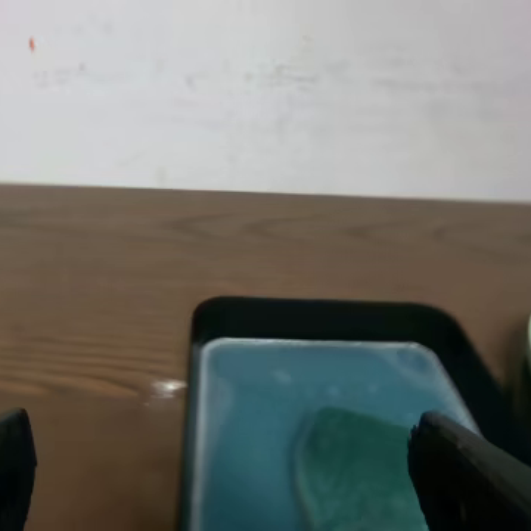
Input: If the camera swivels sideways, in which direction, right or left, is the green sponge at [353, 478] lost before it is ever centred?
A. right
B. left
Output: B
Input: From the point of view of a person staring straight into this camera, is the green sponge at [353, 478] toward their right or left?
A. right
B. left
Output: B
